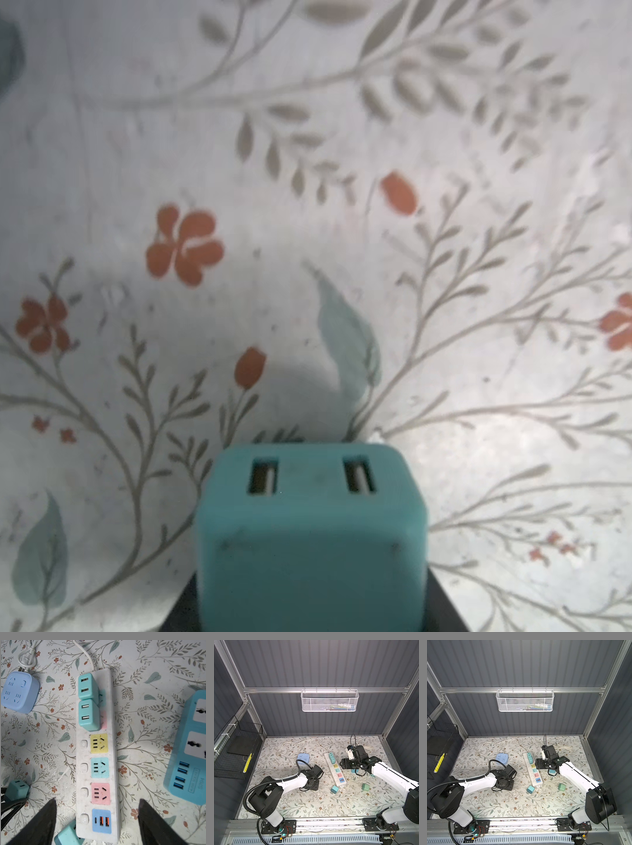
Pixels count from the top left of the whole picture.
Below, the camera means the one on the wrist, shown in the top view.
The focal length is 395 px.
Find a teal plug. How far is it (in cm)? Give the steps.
Position in the image: (309, 547)
Edge pixels: (196, 572), (426, 572)
Apparent size = 426 - 196 = 230 px
Actual size ≈ 4.0 cm
Distance from the camera = focal length * actual size / apparent size = 395 * 4.0 / 230 = 6.9 cm
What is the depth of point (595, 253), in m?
0.090
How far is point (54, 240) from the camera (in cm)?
8.5
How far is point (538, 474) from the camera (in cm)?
10.1
